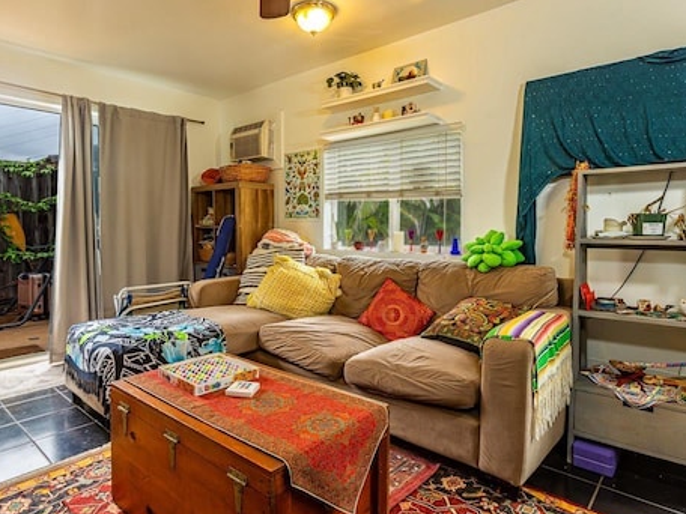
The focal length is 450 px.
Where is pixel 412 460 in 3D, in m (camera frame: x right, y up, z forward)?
(0.32, -0.95, 2.16)

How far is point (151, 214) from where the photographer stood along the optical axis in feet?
13.1

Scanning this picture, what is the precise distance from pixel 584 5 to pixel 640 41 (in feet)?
1.18

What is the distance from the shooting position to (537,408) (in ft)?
6.07

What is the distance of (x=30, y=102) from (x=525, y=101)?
3.58 metres

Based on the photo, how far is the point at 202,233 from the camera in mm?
4455

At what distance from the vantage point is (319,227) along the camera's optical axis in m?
3.85

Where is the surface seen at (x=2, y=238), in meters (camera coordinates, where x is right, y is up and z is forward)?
(-3.72, 0.21, 4.65)

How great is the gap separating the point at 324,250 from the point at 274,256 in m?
0.49

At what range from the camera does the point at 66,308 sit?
3.46 meters

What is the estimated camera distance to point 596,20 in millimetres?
2490

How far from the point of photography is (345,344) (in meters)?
2.51

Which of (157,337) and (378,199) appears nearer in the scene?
(157,337)

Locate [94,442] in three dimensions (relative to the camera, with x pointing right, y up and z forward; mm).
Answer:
(-1286, -957, 2255)

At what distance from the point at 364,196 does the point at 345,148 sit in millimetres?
452

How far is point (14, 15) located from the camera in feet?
8.74

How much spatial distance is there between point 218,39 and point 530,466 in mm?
3149

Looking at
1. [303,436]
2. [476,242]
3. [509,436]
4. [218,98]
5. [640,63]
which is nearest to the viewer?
[303,436]

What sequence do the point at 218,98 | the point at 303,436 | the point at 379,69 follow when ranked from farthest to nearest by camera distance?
the point at 218,98 > the point at 379,69 > the point at 303,436

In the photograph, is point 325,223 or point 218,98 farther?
point 218,98

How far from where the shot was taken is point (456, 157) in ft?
10.0

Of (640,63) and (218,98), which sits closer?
(640,63)

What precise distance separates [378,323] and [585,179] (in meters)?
1.39
